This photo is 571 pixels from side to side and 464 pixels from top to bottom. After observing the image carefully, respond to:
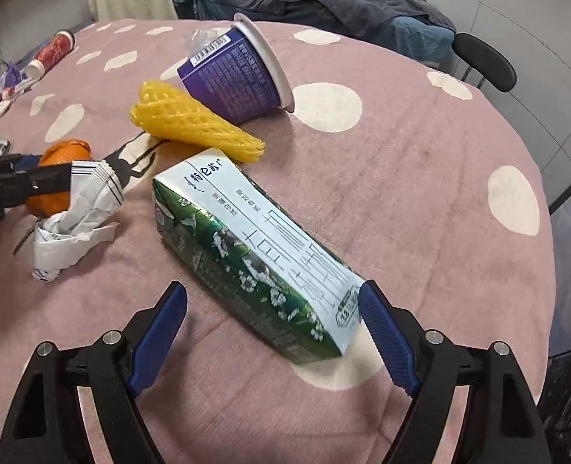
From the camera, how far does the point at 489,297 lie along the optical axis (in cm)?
13.4

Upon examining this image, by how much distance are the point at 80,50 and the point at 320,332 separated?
86.8cm

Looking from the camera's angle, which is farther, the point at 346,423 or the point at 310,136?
the point at 310,136

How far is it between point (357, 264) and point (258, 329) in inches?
3.39

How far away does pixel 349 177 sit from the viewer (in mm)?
197

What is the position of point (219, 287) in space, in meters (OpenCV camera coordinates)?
(-0.032, 0.028, 0.125)

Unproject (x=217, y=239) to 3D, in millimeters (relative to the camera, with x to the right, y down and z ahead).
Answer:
(-29, 3, 110)

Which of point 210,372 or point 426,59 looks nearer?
point 210,372

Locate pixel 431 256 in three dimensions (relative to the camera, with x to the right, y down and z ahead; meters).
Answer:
(0.105, 0.019, 0.167)

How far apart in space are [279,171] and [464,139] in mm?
177

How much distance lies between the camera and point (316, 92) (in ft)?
0.739

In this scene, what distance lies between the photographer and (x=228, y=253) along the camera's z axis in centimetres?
11.0

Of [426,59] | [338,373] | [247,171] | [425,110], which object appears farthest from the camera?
[426,59]

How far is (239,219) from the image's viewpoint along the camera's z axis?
11.7 cm

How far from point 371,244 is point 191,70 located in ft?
0.579

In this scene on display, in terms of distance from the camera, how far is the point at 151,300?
0.416 ft

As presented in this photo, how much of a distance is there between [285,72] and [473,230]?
23.7cm

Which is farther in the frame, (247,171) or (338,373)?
(247,171)

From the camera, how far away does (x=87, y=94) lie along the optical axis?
0.886 ft

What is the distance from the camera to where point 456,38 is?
2.128 ft

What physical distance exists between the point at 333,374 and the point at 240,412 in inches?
2.19

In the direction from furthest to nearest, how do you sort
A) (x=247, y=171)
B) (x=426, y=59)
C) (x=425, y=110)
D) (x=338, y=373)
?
1. (x=426, y=59)
2. (x=425, y=110)
3. (x=247, y=171)
4. (x=338, y=373)

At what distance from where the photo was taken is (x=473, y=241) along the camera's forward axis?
0.513 feet
